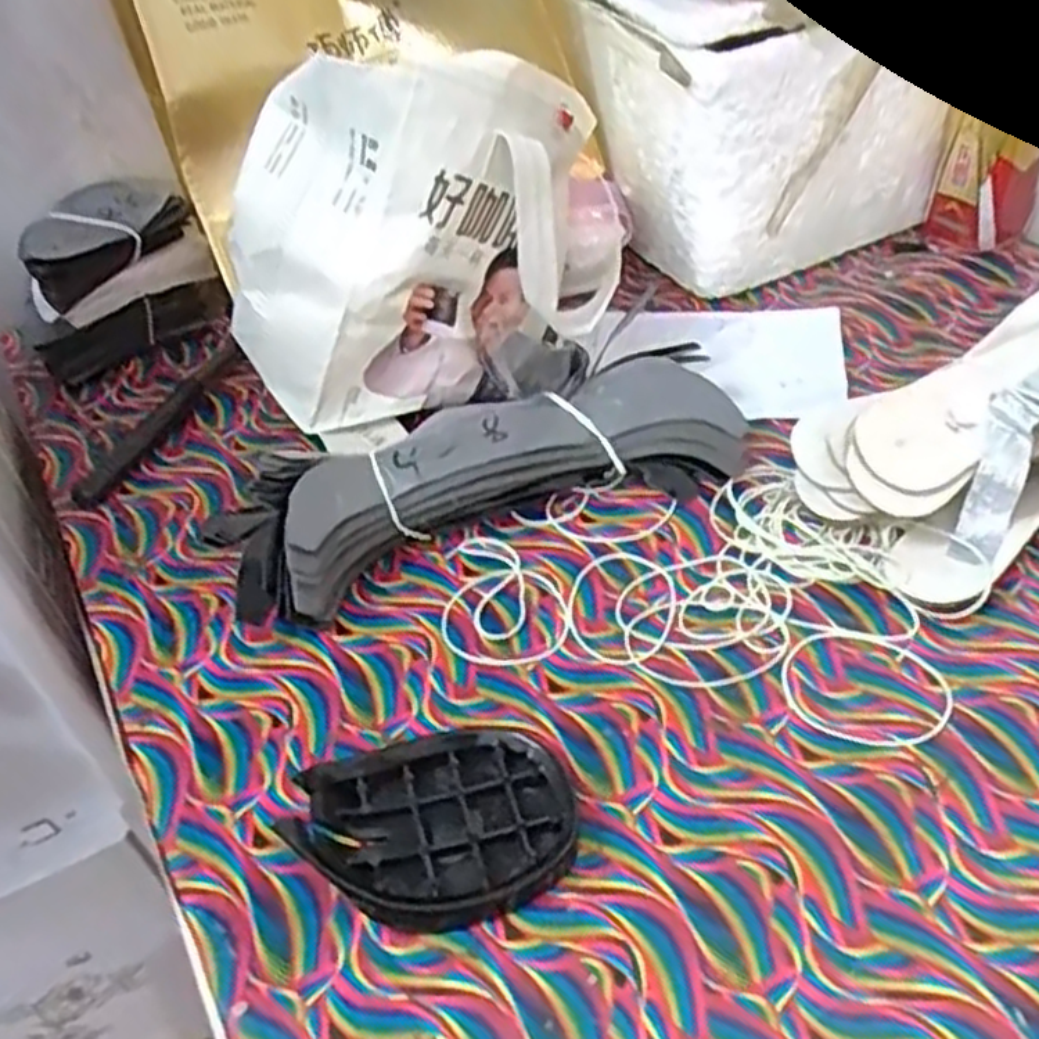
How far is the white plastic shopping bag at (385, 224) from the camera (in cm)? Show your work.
Opposite edges: (318, 54), (318, 433)
Physical size ≈ 24.9 cm
Size in the image = 433 − 54 = 379 px
Focal length ≈ 960 px
Depth = focal length × physical size ÷ size in the image = 960 × 24.9 ÷ 379 = 63.1 cm
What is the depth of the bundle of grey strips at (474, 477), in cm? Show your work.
Opposite edges: (236, 589), (742, 412)
Physical size ≈ 32.2 cm
Size in the image = √((742 − 236)² + (589 − 412)²) = 536 px
Depth = focal length × physical size ÷ size in the image = 960 × 32.2 ÷ 536 = 57.7 cm
